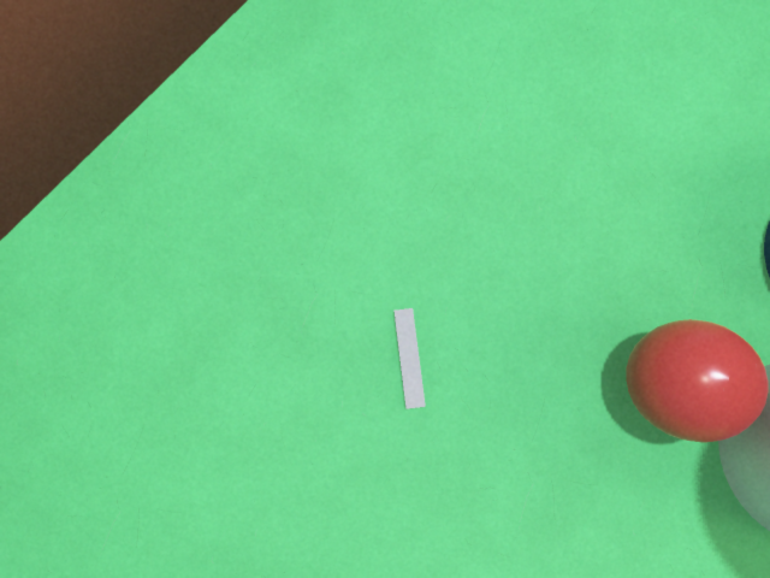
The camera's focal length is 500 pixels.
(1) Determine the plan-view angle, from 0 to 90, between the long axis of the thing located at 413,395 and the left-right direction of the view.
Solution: Roughly 83°.
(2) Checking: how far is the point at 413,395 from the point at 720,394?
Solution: Roughly 16.1 centimeters.
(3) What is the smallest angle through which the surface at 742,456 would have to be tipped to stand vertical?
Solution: Roughly 1°.
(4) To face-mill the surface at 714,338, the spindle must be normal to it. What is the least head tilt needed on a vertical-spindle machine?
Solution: Roughly 39°.
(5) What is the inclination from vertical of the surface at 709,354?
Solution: Roughly 65°.
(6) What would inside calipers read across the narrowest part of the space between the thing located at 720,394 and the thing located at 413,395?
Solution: Roughly 11.8 centimeters.
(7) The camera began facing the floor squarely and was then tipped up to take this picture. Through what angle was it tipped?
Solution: Roughly 11°.
